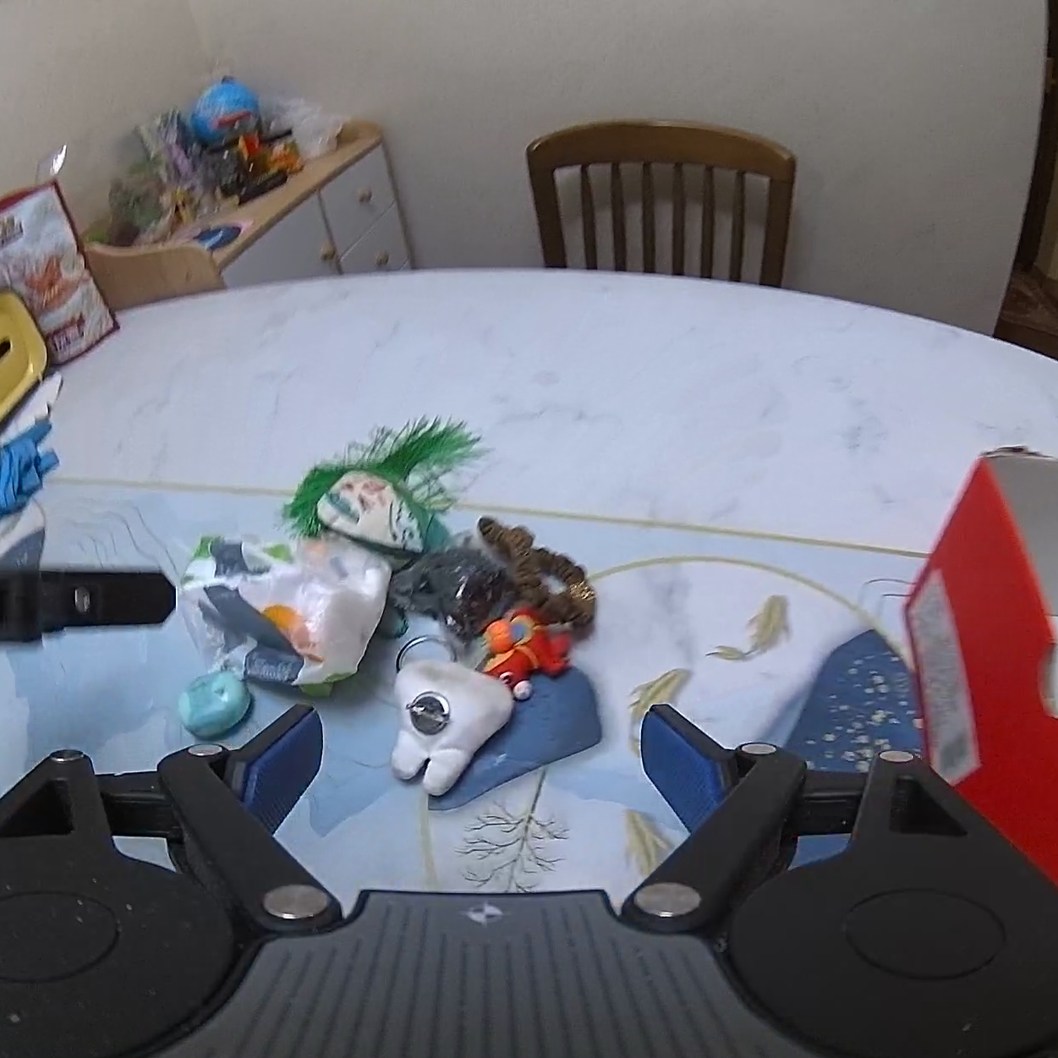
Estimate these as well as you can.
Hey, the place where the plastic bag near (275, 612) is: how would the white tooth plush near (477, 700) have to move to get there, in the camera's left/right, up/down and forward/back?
left by 8.7 centimeters, up by 3.6 centimeters, forward by 0.1 centimeters
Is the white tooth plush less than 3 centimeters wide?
no
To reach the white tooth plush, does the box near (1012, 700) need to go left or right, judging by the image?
left
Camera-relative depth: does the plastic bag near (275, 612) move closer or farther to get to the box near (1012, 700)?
closer
